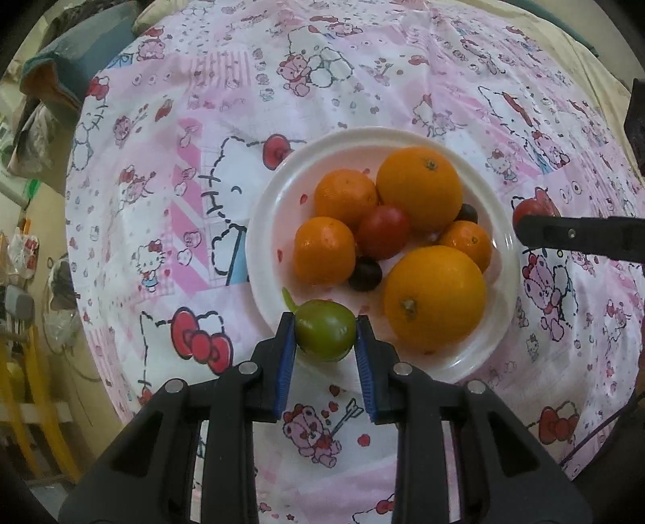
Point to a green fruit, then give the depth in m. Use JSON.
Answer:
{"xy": [325, 333], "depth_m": 0.107}

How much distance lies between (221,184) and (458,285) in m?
0.17

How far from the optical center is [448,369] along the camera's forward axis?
0.424 feet

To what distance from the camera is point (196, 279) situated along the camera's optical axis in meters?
0.15

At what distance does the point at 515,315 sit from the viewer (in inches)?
5.98

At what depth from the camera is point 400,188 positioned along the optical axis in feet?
0.48

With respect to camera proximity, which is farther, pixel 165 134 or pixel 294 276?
pixel 165 134

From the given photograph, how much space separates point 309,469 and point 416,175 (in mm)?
202

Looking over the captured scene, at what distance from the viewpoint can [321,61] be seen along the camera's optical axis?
215 millimetres

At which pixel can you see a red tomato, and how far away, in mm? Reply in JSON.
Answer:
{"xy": [383, 232], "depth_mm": 145}

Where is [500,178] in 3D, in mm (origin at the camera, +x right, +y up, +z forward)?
(170, 78, 186)

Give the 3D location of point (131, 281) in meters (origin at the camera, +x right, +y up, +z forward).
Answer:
(-0.141, -0.017, 0.141)

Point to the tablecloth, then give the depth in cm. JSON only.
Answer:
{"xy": [182, 222], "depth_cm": 16.1}

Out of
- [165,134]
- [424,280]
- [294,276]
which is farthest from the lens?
[165,134]

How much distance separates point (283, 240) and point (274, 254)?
1.3 centimetres

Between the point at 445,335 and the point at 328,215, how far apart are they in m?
0.10

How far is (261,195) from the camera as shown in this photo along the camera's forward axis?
0.531ft

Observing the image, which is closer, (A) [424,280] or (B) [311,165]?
(A) [424,280]

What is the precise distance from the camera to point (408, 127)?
20.3 centimetres

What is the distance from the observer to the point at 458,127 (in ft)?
0.68

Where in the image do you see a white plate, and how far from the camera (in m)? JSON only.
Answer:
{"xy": [282, 181], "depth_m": 0.170}
